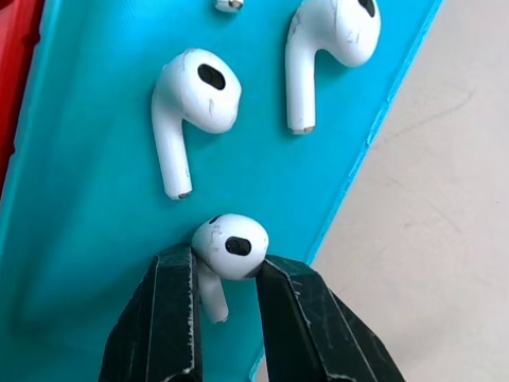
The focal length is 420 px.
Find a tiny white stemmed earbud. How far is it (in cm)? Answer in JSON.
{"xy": [229, 244], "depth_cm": 8.9}
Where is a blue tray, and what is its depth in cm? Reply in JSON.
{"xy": [86, 216], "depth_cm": 9.7}
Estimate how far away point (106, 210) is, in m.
0.10
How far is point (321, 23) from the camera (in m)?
0.09
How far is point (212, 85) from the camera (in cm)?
8.4
